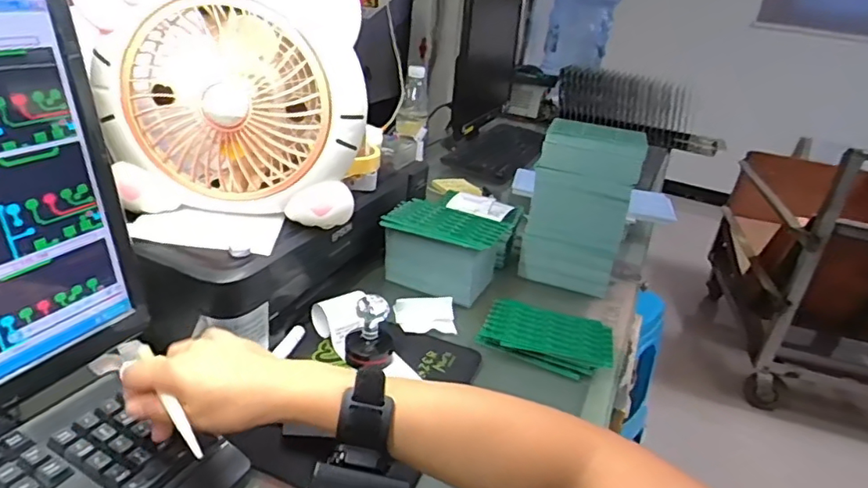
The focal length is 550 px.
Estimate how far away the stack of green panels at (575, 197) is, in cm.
78.9
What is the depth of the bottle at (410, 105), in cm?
111.6
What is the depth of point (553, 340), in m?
0.662
